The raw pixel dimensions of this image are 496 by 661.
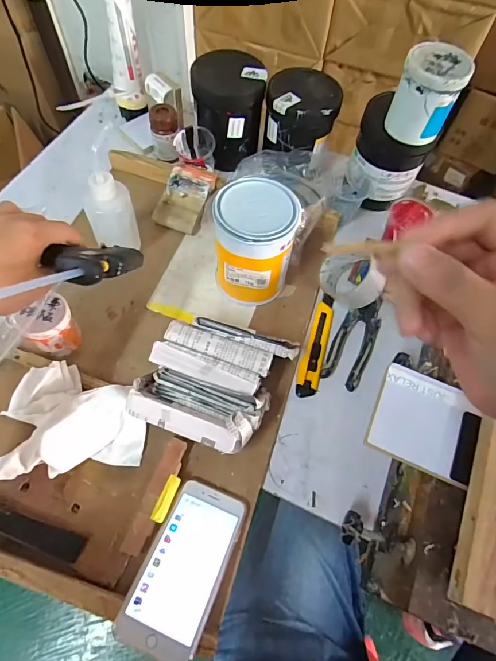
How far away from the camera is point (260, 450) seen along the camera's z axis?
48.8 cm

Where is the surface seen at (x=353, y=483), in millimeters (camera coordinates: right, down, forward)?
(131, 191, 490)

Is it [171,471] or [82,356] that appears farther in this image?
[82,356]

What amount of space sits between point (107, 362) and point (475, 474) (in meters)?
0.45

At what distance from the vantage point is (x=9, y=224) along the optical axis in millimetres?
355

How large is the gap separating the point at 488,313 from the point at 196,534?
1.204 ft

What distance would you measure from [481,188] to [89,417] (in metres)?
1.58

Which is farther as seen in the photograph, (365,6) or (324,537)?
(365,6)

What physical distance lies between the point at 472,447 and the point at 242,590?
0.34m

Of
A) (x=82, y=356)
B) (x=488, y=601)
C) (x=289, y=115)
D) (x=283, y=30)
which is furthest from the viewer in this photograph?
(x=283, y=30)

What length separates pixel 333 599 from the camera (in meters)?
0.51

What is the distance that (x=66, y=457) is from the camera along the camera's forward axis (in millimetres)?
438

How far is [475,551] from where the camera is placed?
36.2 cm

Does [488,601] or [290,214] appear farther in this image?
[290,214]

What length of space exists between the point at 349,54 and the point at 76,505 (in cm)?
121.7

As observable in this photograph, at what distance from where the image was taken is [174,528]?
42.5cm

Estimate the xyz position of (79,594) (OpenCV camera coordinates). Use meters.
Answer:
(-0.164, 0.257, 0.384)

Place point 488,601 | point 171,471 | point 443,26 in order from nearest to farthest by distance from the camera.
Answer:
point 488,601 < point 171,471 < point 443,26

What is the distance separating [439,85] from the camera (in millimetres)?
474

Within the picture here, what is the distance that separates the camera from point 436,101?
1.616ft

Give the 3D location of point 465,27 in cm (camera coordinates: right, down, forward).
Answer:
(50.2, -69.9, 90.6)

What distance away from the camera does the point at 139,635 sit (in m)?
0.36

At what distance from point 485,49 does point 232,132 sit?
1.12 metres
